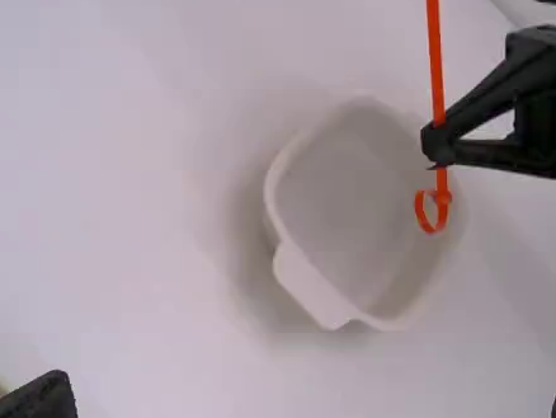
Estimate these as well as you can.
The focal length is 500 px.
Estimate how far from the lens the surface at column 446, row 85 is. I need it in cm. Approximately 58.3 cm.
Estimate how far from the lens the surface at column 507, row 289 is. I need it in cm. Approximately 45.7 cm.
Estimate how far from the lens the surface at column 500, row 252 is. I need it in cm. Approximately 48.0 cm.
